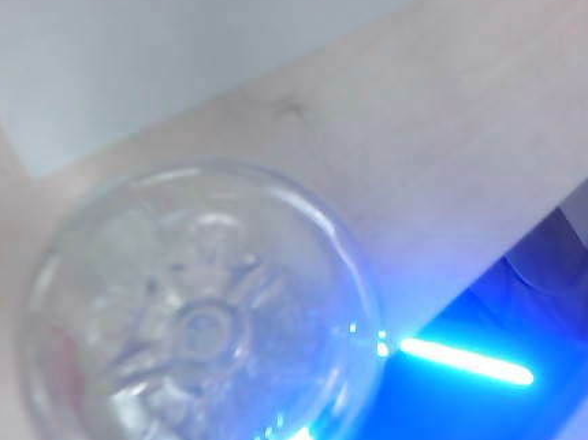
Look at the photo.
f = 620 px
The z-distance from the camera to the surface at column 194, row 209 is 0.301 m.
Comparing the surface at column 512, row 197 and the surface at column 248, row 74, the smaller distance from the camera belongs to the surface at column 248, row 74.
The distance from the camera to the surface at column 305, row 256 comes out to 0.320 m.
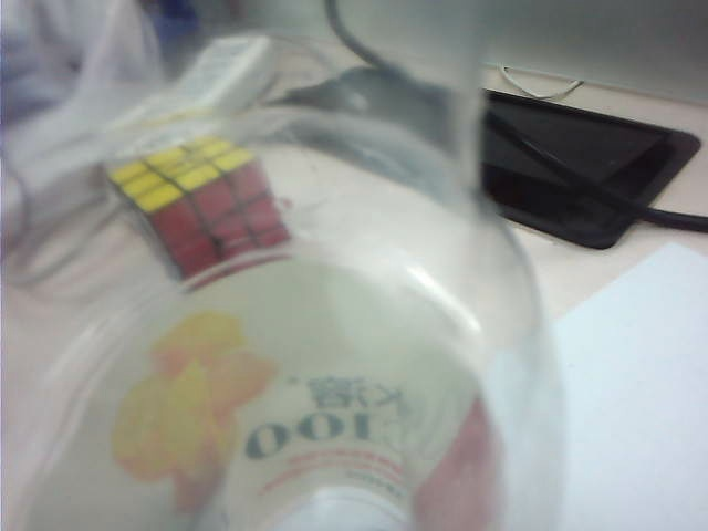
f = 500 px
The z-distance from the camera to the surface at column 59, row 293 is 0.274 m.
Comparing the surface at column 545, row 397 and the surface at column 11, row 17, the smaller distance from the camera belongs to the surface at column 545, row 397.
The distance from the camera to the surface at column 654, row 277 comes out to 0.211 m.
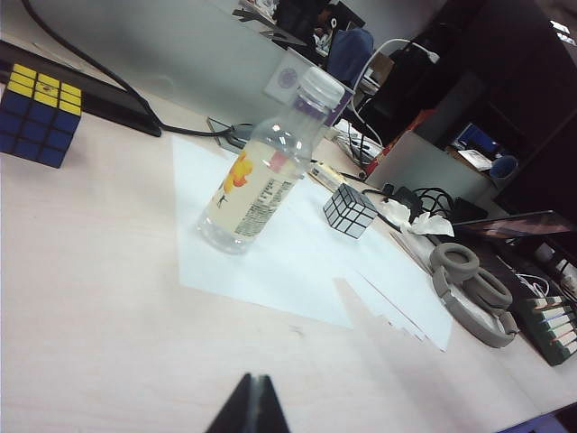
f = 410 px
The z-distance from the camera to the surface at column 331, row 309 is 0.467 m.
Comparing the surface at column 297, row 34 and the surface at column 191, row 96, the smaller distance from the camera belongs to the surface at column 191, row 96.
The distance from the camera to the surface at column 536, row 36 comes out to 1.118 m.
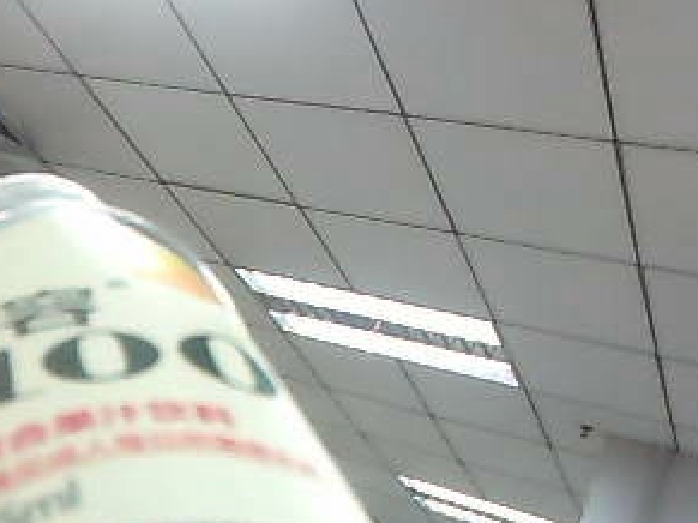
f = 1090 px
The z-distance from the camera to the surface at column 677, row 349 is 3.445 m.
Comparing the surface at column 360, row 447 and the surface at column 329, row 339, the smaller distance from the camera belongs to the surface at column 329, row 339.
The distance from the camera to the surface at column 133, row 22 comes out to 3.076 m.
